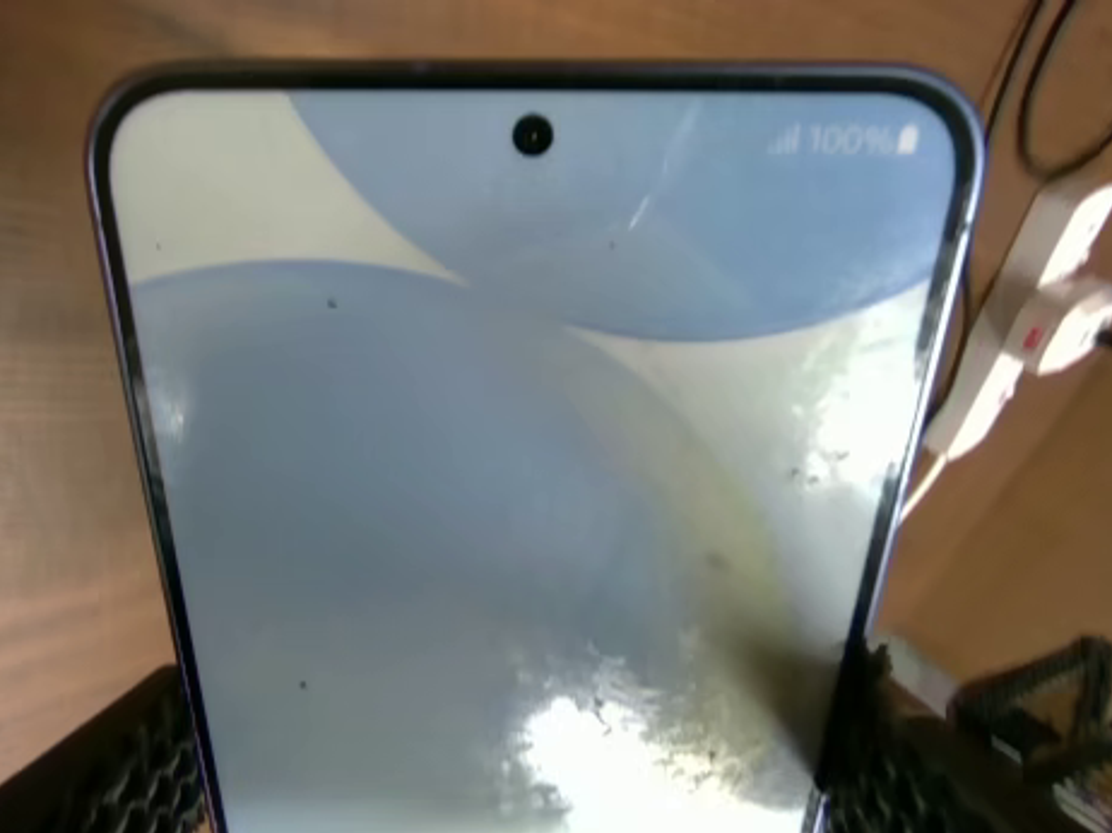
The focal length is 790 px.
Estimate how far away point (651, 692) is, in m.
0.09
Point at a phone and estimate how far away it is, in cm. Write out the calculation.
Position in the image: (528, 302)
Edge pixels: (140, 464), (906, 464)
Span in pixels = 906 − 140 = 766 px
True span ≈ 7.3 cm
Depth = focal length × true span ÷ span in pixels = 790 × 7.3 ÷ 766 = 7.5 cm
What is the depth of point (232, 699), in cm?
8.6
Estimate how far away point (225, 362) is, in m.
0.07
